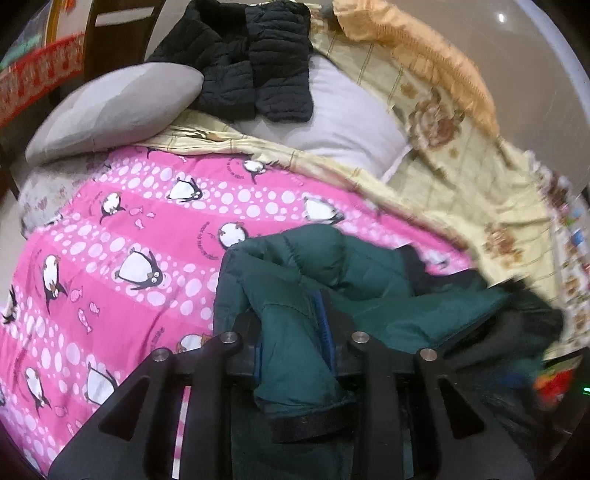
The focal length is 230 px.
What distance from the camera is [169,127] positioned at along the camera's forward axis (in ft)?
1.115

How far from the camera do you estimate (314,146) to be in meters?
0.428

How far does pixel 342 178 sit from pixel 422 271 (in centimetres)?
18.9

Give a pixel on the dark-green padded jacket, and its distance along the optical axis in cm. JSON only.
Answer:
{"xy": [353, 281], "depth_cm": 19.4}

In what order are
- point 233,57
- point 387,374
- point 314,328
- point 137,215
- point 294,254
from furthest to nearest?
point 233,57, point 137,215, point 294,254, point 314,328, point 387,374

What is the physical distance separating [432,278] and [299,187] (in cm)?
21.6

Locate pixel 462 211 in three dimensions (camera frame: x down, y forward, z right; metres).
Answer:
(-0.108, 0.640, 0.611)

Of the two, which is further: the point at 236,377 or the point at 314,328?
the point at 314,328

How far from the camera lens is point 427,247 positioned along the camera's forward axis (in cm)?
30.1

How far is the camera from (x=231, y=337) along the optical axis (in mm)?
80

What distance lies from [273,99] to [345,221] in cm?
32.5

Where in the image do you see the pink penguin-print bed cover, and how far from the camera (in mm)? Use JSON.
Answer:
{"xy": [121, 236], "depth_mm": 211}

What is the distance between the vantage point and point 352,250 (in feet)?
0.688

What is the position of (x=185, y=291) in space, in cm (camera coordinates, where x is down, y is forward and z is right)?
(4.8, 19.7, -10.2)

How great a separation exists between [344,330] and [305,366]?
0.023 m

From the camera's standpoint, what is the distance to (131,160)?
0.946 ft

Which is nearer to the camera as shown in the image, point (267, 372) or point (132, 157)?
point (267, 372)

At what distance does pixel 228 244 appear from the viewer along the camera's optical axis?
24.5 centimetres

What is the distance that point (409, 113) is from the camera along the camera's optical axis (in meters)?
0.543
